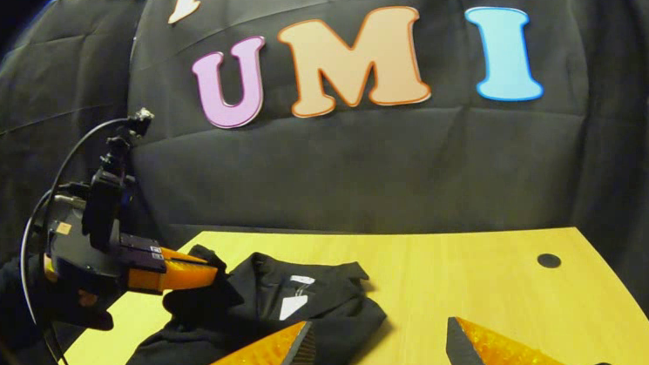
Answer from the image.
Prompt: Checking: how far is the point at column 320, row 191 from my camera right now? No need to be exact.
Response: The depth is 80 centimetres.

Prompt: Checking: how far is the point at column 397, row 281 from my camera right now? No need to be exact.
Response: The depth is 48 centimetres.

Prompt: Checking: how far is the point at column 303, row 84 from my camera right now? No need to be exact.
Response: The depth is 73 centimetres.

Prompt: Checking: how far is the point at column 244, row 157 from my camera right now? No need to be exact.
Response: The depth is 87 centimetres.

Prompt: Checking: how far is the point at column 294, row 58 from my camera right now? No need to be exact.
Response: The depth is 72 centimetres.

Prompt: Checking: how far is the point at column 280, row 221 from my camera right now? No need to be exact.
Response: The depth is 88 centimetres.

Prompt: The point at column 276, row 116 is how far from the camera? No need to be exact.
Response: The camera is 79 centimetres from the point at column 276, row 116.

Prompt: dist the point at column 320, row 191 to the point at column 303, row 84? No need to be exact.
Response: That's roughly 34 centimetres.

